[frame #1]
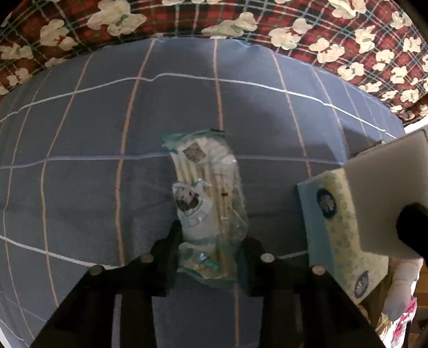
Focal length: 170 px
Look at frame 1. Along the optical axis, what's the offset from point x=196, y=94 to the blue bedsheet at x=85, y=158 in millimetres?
-37
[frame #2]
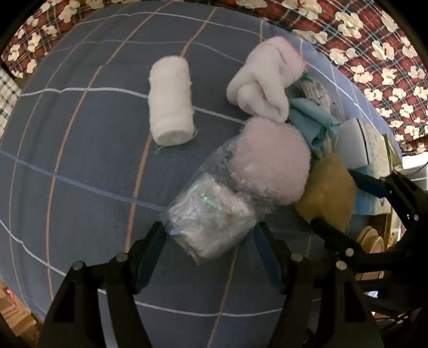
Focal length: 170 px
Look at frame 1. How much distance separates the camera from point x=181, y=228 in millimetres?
103
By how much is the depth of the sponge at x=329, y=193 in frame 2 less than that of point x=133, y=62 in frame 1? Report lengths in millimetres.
49
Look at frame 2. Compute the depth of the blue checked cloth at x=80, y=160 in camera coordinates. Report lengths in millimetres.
110
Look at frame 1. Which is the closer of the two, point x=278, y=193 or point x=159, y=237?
point x=159, y=237
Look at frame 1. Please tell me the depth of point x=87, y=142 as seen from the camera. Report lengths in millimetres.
128
